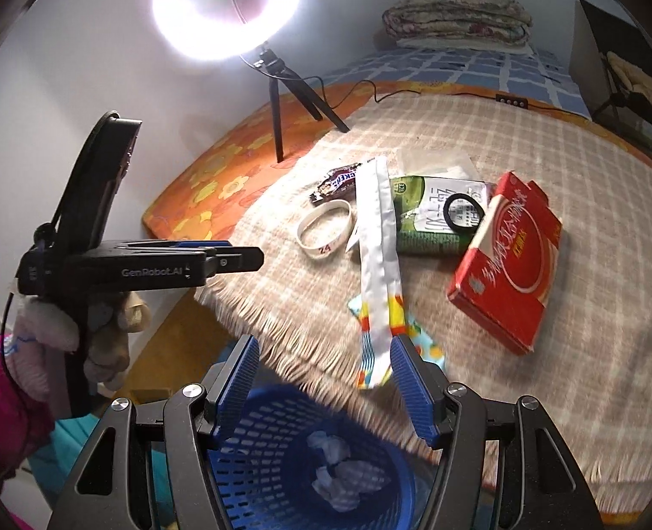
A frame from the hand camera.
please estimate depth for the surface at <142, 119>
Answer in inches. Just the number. 21.0
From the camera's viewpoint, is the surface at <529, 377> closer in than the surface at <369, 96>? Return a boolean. True
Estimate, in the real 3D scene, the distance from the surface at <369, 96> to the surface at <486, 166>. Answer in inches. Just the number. 14.9
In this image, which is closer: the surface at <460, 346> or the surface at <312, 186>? surface at <460, 346>
